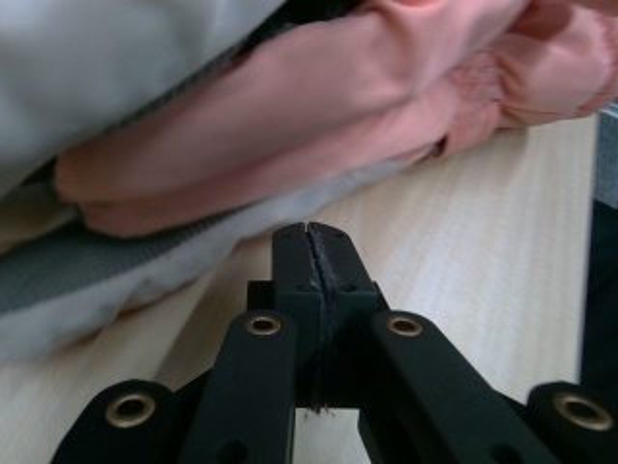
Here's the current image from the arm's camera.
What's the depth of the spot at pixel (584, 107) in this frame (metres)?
Roughly 0.153 metres from the viewpoint.
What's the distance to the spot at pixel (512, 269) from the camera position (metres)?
0.146 metres, roughly.
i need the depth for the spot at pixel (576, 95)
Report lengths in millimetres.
Approximately 147 millimetres.
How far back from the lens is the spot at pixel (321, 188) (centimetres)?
About 10.3 centimetres from the camera.
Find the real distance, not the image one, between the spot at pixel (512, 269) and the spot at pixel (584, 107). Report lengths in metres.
~0.062 metres
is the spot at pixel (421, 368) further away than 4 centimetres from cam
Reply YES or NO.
YES
